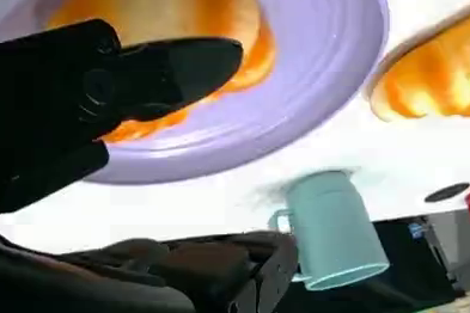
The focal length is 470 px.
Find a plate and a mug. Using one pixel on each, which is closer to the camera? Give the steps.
Plate: pixel (323, 1), depth ~ 22.2 cm
Mug: pixel (331, 228), depth ~ 41.7 cm
Compare the depths: 22.2 < 41.7
Closer: plate
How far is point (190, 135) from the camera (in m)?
0.307
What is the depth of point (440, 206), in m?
0.653
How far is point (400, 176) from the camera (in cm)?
49.5
